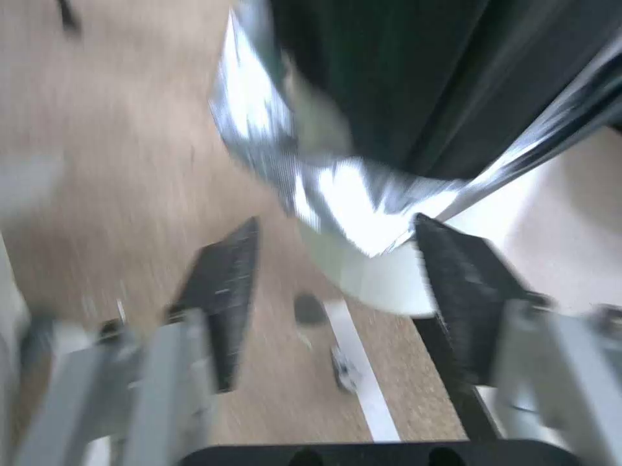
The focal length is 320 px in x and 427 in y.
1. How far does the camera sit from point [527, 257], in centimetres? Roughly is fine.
Approximately 49 cm.
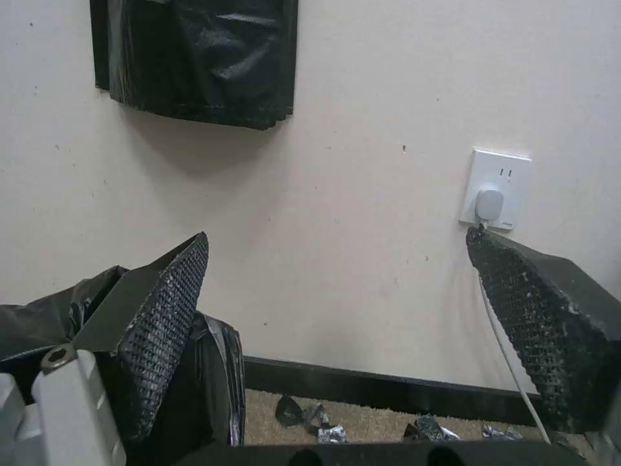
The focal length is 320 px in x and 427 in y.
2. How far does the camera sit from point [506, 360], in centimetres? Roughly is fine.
Approximately 57 cm.
